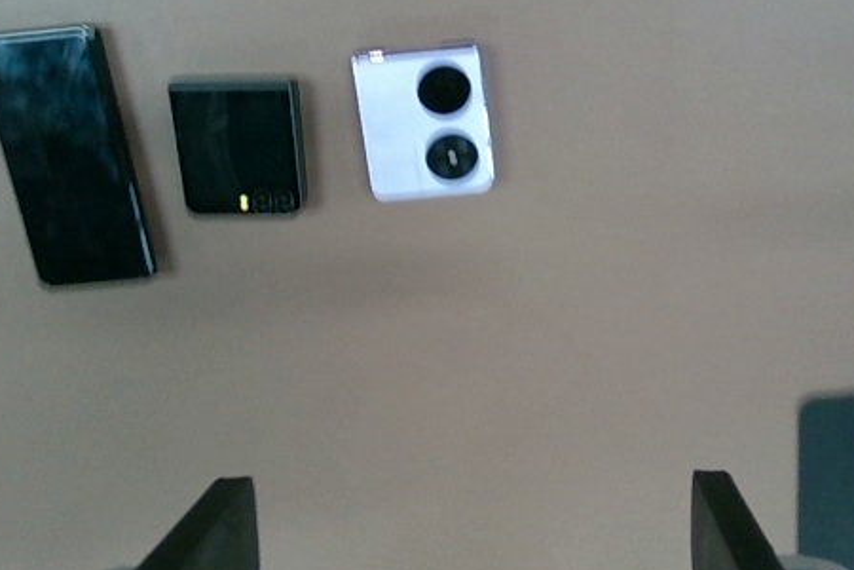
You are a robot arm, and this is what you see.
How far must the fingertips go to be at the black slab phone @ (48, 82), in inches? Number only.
15.7
